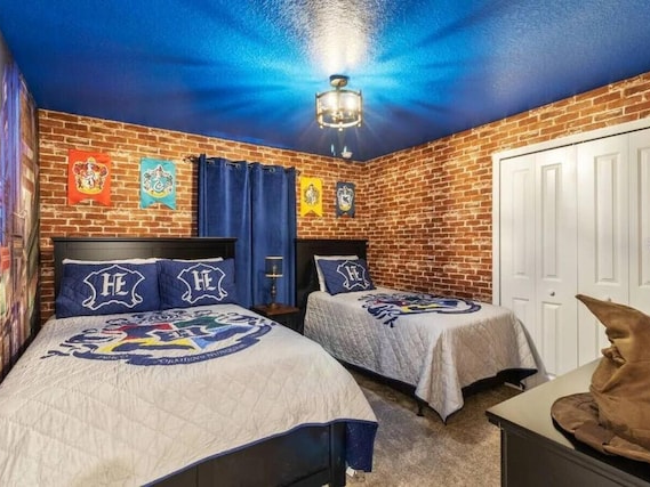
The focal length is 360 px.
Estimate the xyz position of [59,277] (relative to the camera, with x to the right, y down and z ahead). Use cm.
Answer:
(-202, 26, 284)

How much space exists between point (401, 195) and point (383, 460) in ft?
9.15

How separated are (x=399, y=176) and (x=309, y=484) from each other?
127 inches

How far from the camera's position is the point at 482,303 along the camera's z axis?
9.88ft

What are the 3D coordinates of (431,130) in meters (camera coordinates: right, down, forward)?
(1.00, -1.06, 3.37)

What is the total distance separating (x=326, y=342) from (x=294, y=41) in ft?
8.37

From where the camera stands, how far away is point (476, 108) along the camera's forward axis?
2.83m

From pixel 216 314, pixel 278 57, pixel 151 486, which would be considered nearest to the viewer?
pixel 151 486

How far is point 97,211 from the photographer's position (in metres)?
3.13

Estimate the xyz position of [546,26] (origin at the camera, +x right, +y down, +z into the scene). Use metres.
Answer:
(1.10, -1.08, 1.77)

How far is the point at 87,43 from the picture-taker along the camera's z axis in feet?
6.41

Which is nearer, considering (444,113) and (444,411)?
(444,411)

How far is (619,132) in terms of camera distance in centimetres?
235

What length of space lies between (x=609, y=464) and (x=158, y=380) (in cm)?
141

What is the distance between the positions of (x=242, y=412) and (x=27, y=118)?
252 centimetres

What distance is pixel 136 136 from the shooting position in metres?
3.27

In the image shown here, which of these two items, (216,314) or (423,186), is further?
(423,186)

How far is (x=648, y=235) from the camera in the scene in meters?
2.23

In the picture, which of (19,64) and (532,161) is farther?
(532,161)

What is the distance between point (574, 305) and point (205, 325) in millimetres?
2573

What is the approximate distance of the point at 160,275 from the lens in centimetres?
282

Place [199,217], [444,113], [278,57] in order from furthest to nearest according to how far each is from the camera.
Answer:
[199,217], [444,113], [278,57]

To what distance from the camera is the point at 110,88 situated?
2.50 metres
